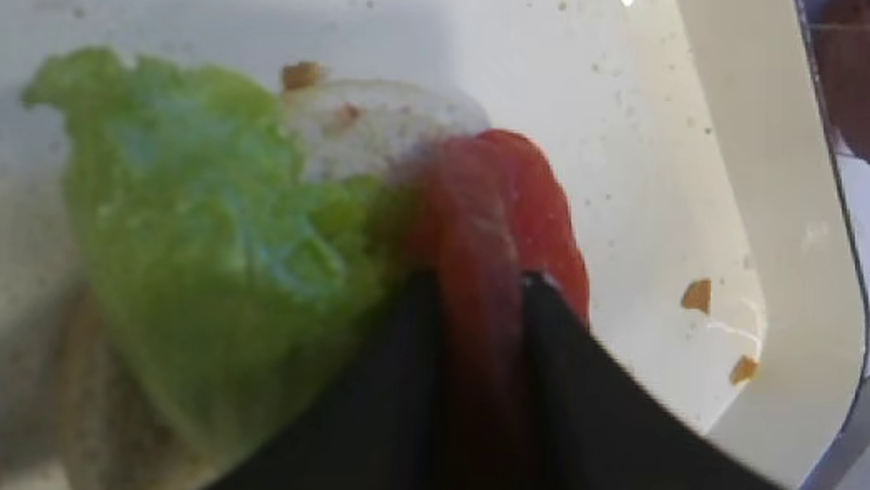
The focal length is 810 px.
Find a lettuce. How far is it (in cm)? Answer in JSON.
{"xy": [208, 233], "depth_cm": 10.3}
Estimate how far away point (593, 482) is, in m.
0.07
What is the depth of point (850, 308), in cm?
21.2
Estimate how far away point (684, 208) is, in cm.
20.0
